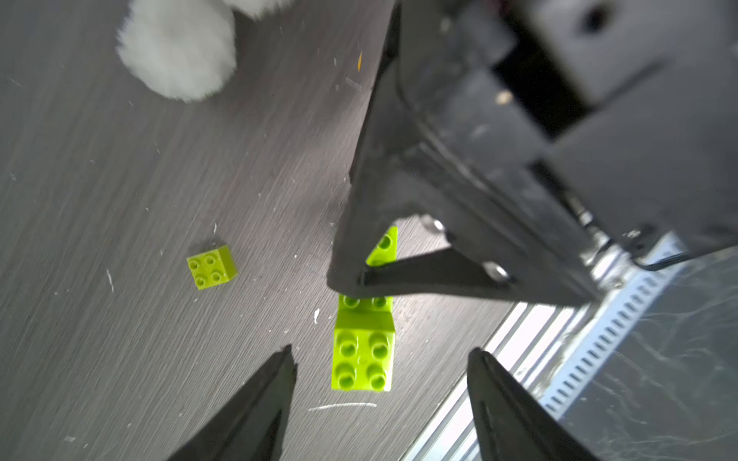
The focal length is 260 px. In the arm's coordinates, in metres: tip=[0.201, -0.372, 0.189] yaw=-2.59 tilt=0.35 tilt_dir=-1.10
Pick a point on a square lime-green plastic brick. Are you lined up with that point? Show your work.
Square lime-green plastic brick: pixel (365, 329)
Where the gripper would land: (374, 322)
Error right in the picture: about -0.004 m
Error up in the picture: about -0.002 m
Picture right, in the arm's axes = (cos(yaw), sin(yaw)) = (cos(-2.59), sin(-2.59)) = (-0.852, -0.524)
Picture up, in the arm's axes = (-sin(yaw), cos(yaw)) = (0.524, -0.852)
Move = error right * picture right + error up * picture up = -0.004 * (-0.852, -0.524) + (-0.002) * (0.524, -0.852) = (0.002, 0.004) m
Target = tip + move = (0.201, -0.372) + (0.002, 0.004) = (0.203, -0.368) m
Length of the move = sqrt(0.002^2 + 0.004^2) = 0.004 m
Lined up (within 0.02 m)? 0.004 < 0.02, so yes
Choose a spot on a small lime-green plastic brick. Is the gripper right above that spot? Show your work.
Small lime-green plastic brick: pixel (213, 271)
Where the gripper would land: (374, 322)
Error right in the picture: about -0.152 m
Error up in the picture: about -0.012 m (measured in the arm's xy plane; from this camera angle, the point appears above the landing spot)
Picture right, in the arm's axes = (cos(yaw), sin(yaw)) = (cos(-2.59), sin(-2.59)) = (-0.852, -0.524)
Picture up, in the arm's axes = (-sin(yaw), cos(yaw)) = (0.524, -0.852)
Move = error right * picture right + error up * picture up = -0.152 * (-0.852, -0.524) + (-0.012) * (0.524, -0.852) = (0.123, 0.090) m
Target = tip + move = (0.201, -0.372) + (0.123, 0.090) = (0.324, -0.282) m
Length of the move = sqrt(0.123^2 + 0.090^2) = 0.152 m
Lined up (within 0.02 m)? 0.152 >= 0.02, so no
